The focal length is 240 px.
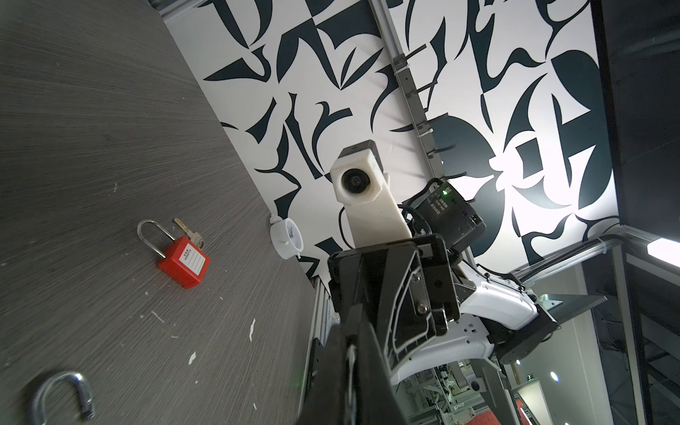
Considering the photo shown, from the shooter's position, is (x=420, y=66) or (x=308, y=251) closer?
(x=420, y=66)

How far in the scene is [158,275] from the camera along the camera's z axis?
0.848 ft

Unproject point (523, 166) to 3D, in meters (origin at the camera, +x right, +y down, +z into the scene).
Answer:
(0.496, -0.098, 0.674)

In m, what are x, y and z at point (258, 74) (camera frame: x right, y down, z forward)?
(-0.224, -0.298, 0.588)

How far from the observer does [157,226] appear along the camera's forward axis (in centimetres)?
28.2

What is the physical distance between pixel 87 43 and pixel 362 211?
0.402 m

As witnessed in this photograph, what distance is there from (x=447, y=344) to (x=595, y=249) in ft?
2.171

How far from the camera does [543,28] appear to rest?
0.588m

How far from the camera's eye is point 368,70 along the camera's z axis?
597 millimetres

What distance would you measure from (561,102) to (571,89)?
3.7 centimetres

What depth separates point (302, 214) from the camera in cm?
68.7

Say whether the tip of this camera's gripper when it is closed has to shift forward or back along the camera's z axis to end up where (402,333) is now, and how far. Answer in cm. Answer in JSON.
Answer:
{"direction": "forward", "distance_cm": 6.8}

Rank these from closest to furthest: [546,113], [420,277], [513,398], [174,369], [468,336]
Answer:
[420,277]
[174,369]
[468,336]
[513,398]
[546,113]

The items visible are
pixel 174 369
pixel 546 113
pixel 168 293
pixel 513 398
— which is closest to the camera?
pixel 174 369

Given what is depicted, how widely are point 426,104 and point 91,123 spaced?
0.627m

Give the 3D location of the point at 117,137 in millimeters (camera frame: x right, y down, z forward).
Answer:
(-274, -73, 282)

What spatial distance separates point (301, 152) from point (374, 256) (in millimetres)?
506

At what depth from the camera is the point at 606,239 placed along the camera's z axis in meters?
0.721

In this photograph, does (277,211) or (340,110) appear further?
(277,211)

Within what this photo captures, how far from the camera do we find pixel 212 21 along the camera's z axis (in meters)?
0.556

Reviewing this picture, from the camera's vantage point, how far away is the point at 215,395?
26.5cm

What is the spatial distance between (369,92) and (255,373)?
592 millimetres

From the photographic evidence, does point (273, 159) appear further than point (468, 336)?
Yes

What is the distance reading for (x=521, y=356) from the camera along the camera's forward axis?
0.400 m

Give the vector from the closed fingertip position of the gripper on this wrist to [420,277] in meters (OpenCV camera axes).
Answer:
(0.053, 0.000, 0.078)

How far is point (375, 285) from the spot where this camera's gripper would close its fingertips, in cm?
9.5

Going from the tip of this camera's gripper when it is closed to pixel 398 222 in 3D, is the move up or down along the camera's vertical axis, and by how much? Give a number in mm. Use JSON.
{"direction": "up", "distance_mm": 36}
